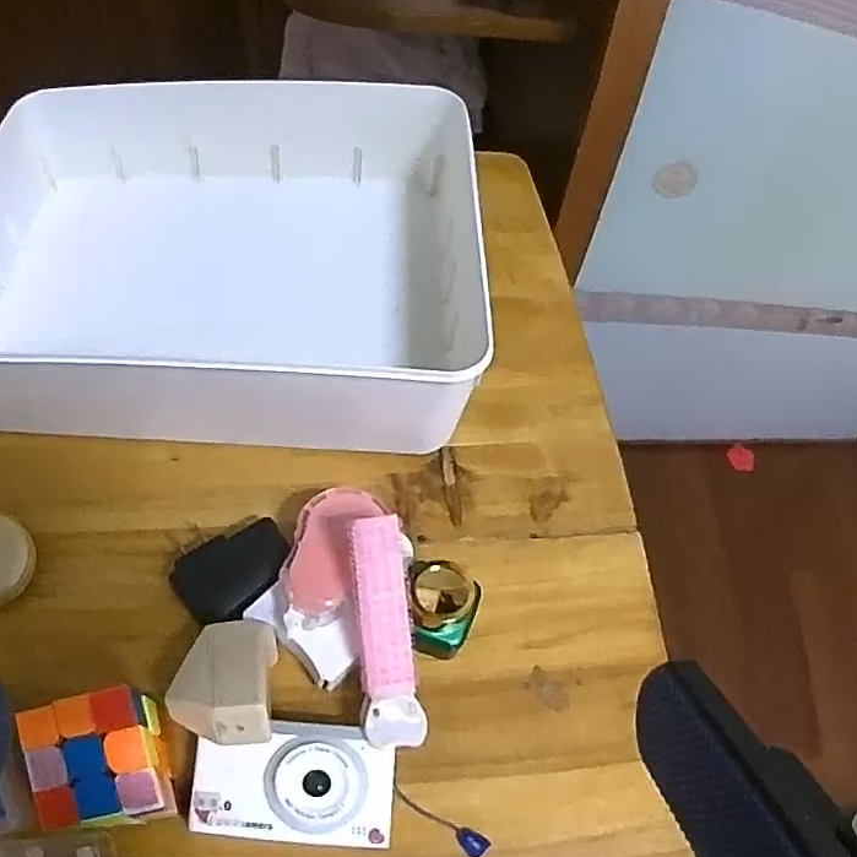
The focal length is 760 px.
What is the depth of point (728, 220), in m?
0.73
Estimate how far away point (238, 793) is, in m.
0.30
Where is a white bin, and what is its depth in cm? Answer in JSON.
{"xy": [200, 262], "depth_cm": 47.7}
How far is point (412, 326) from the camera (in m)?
0.45
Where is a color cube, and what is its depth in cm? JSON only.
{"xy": [98, 761], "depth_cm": 27.5}
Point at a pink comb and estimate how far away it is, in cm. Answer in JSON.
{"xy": [390, 717], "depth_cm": 30.8}
